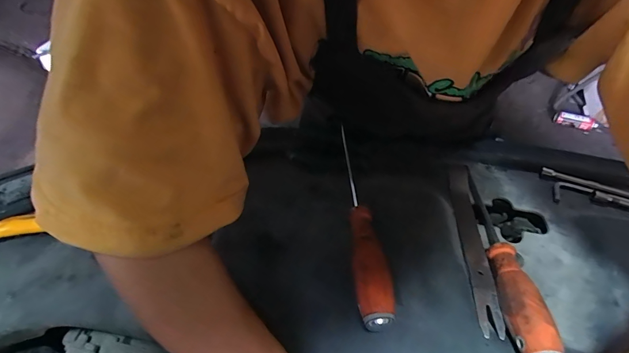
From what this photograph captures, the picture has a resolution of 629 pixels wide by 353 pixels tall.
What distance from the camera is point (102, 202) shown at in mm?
214

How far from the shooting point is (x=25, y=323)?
0.973 ft

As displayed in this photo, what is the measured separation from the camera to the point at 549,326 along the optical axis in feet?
0.836

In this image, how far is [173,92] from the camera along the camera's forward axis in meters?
0.204

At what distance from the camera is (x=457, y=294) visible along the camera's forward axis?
0.302 m

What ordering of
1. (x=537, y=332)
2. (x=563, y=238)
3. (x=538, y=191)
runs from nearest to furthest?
(x=537, y=332)
(x=563, y=238)
(x=538, y=191)

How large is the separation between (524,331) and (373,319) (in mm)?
117

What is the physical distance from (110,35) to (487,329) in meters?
0.346

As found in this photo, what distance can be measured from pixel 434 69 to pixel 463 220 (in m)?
0.214

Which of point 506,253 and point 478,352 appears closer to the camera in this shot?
point 478,352

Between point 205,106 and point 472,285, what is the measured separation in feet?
0.910

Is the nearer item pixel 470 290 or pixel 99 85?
pixel 99 85

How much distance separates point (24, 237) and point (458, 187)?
1.645ft

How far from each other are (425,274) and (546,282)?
0.128 m

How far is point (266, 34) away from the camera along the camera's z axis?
21.2cm

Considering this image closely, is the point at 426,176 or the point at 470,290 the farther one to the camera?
the point at 426,176

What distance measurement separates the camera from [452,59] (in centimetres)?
21.8

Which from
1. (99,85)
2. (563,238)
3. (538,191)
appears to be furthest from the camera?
(538,191)

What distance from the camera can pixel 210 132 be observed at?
0.226m

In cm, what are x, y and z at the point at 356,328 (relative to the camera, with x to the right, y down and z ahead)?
(3.7, 13.3, 29.1)

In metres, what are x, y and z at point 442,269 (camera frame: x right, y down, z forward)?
(0.122, 0.088, 0.316)

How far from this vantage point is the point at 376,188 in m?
0.396

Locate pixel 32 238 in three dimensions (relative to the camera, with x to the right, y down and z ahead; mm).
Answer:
(-314, 69, 377)
